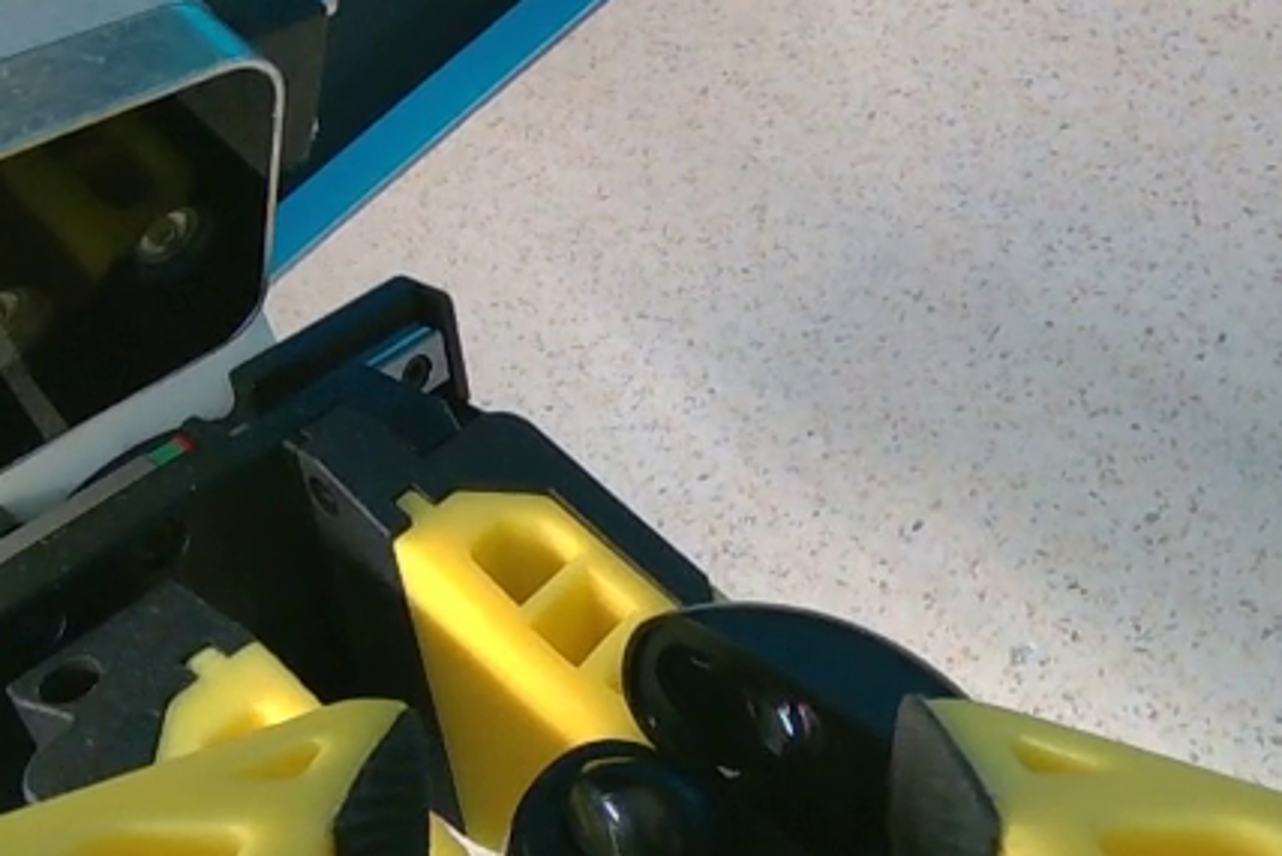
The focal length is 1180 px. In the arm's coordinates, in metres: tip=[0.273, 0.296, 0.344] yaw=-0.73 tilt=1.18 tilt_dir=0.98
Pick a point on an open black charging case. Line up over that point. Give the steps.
Open black charging case: at (794, 695)
Where the gripper would land: (677, 778)
Error right in the image ≈ 0.010 m
Error up in the image ≈ 0.007 m
Image right, in the arm's axes = (cos(yaw), sin(yaw)) = (cos(-0.73), sin(-0.73)) = (0.745, -0.667)
Image up, in the arm's axes = (-sin(yaw), cos(yaw)) = (0.667, 0.745)
Move = error right × image right + error up × image up = 0.010 × (0.745, -0.667) + 0.007 × (0.667, 0.745) = (0.012, -0.001) m
Goal = tip + move = (0.273, 0.296) + (0.012, -0.001) = (0.285, 0.295) m
Distance to move = √(0.012² + (-0.001)²) = 0.012 m
Lined up already (within 0.02 m)? 0.012 < 0.02, so yes
